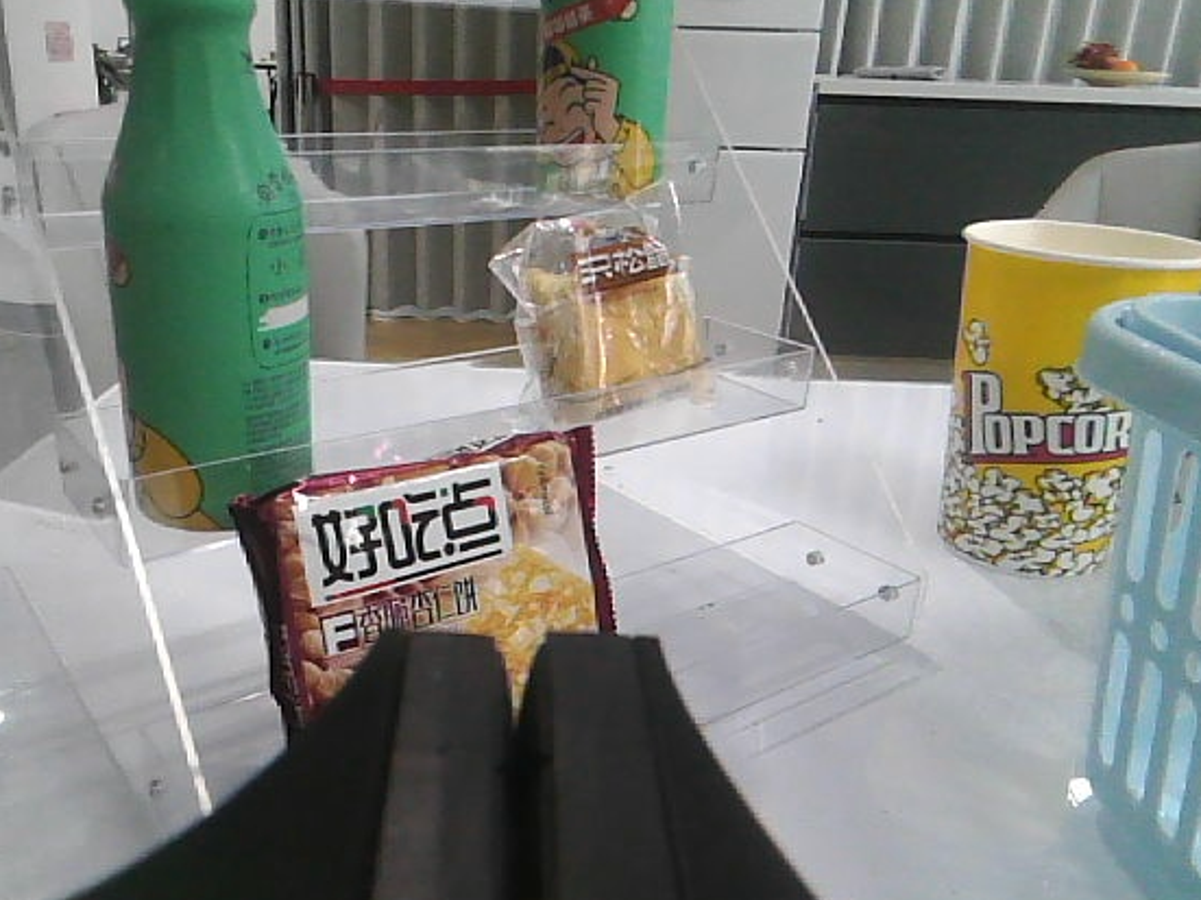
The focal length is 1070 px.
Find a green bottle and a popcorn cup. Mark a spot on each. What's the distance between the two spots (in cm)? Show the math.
Green bottle: at (210, 253), depth ≈ 34.4 cm
Popcorn cup: at (1053, 393), depth ≈ 54.4 cm
Gap in the image plane ≈ 37.0 cm
Depth gap = 54.4 - 34.4 = 20.0 cm
Total distance = √(gap in the image plane² + depth gap²) = √(37.0² + 20.0²) = 42.1 cm
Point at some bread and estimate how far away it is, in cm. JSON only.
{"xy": [617, 319], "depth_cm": 47.9}
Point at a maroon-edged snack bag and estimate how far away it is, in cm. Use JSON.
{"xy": [434, 567], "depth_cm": 37.1}
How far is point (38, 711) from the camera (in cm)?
44.8
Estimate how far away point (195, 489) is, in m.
0.37
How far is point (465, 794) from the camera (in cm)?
8.6
